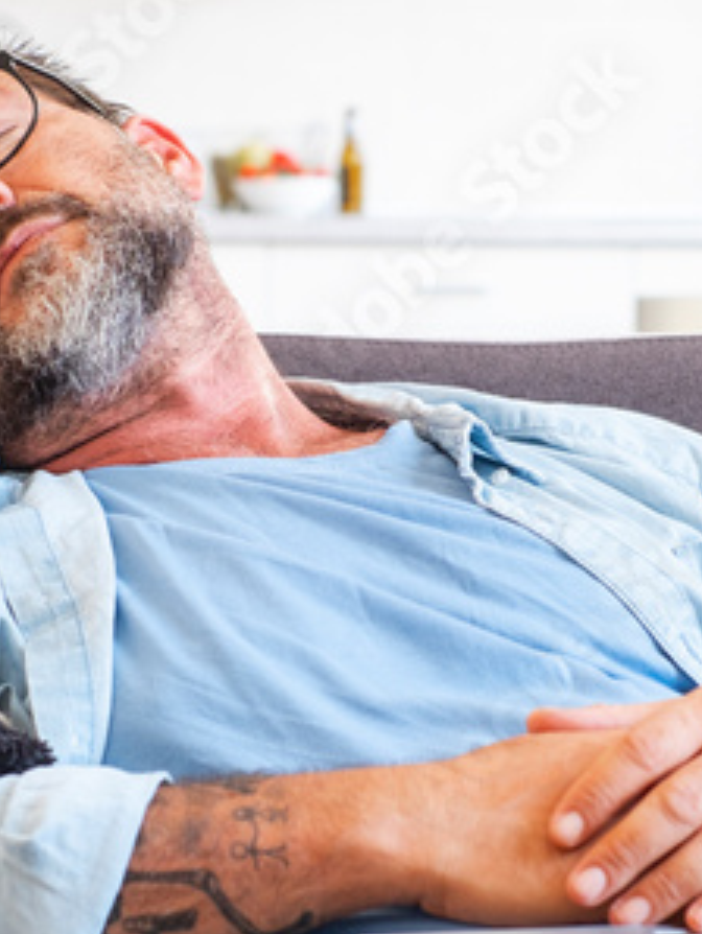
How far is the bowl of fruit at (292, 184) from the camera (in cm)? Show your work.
Edges: (234, 179), (337, 188)
Actual size ≈ 21.3 cm
Size in pixels = sqrt((337 - 234)^2 + (188 - 179)^2) = 103 px
Focal length ≈ 1940 px
Distance from the camera = focal length * actual size / size in pixels = 1940 * 21.3 / 103 = 401.2 cm
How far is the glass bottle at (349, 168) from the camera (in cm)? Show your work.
Edges: (350, 109), (350, 215)
Actual size ≈ 23.2 cm
Size in pixels = 215 - 109 = 106 px
Distance from the camera = focal length * actual size / size in pixels = 1940 * 23.2 / 106 = 424.6 cm
